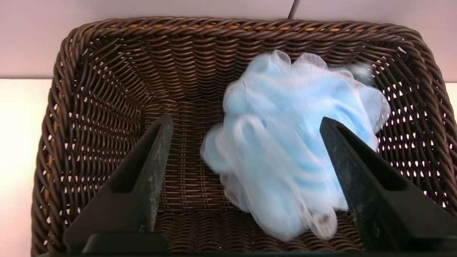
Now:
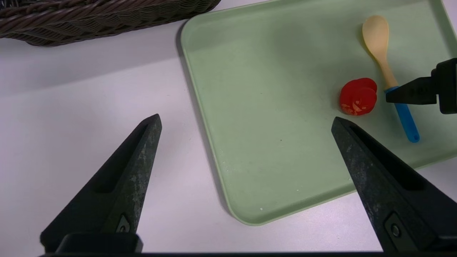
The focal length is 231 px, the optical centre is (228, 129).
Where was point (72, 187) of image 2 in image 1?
out of view
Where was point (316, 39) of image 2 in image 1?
out of view
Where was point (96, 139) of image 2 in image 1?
out of view
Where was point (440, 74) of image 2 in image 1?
out of view
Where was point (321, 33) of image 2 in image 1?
out of view
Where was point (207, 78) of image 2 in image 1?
out of view
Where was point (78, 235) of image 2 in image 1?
on the gripper
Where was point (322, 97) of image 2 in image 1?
out of view
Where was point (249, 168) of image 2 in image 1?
out of view
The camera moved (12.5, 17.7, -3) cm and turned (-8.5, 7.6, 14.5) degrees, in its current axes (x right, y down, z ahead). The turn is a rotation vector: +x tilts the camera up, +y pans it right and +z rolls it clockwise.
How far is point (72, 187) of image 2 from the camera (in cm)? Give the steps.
Same point in image 1: out of view, so can't triangulate
Depth by eye ~ 25.9 cm
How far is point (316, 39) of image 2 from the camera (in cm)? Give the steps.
Same point in image 1: out of view, so can't triangulate
Depth by eye ~ 31.6 cm
